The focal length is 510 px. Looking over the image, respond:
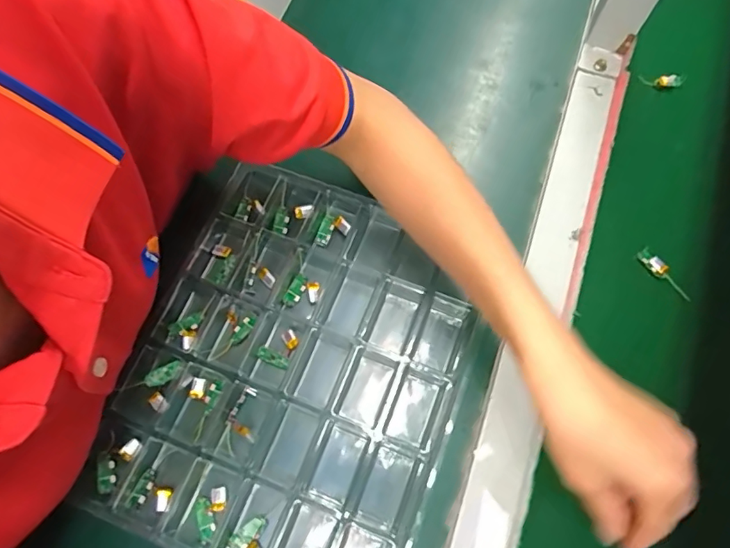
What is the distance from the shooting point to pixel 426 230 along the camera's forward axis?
342 millimetres

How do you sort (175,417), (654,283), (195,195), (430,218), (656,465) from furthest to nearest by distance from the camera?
(654,283) > (195,195) > (175,417) > (430,218) > (656,465)

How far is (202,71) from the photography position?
27.7 cm

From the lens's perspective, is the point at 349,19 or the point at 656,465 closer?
the point at 656,465

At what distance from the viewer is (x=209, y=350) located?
39.0 centimetres

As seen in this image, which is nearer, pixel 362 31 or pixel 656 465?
pixel 656 465

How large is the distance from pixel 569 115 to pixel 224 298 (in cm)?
35.5

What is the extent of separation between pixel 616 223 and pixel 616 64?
0.172 meters

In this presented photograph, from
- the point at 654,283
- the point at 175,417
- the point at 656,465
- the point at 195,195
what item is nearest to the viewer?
the point at 656,465

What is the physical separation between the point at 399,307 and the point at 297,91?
0.186 m

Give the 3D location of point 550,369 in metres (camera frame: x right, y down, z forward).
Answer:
(0.109, 0.056, 0.297)

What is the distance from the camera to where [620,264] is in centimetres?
58.4

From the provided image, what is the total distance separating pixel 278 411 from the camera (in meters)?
0.388

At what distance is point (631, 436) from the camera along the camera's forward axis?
27.9cm

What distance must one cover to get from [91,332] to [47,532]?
23.5 cm

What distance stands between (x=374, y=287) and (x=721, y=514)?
2.641ft

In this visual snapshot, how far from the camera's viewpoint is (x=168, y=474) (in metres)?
0.371

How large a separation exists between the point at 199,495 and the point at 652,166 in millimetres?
531

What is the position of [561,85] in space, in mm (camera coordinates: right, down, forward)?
(185, -177, 476)

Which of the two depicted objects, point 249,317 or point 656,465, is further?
point 249,317

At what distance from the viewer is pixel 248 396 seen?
38.6 cm

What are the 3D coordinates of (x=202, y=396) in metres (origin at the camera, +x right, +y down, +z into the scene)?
(-0.124, 0.093, 0.385)

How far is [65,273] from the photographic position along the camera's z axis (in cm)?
23.3
